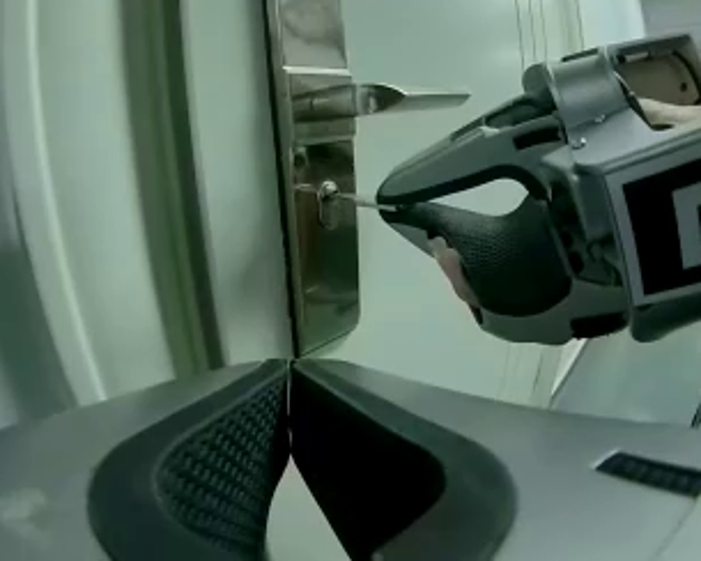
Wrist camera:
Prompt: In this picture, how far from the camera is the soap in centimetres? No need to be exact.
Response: Not in this picture

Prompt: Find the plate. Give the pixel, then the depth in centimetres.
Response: (309, 132), 23cm

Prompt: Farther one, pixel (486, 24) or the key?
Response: Pixel (486, 24)

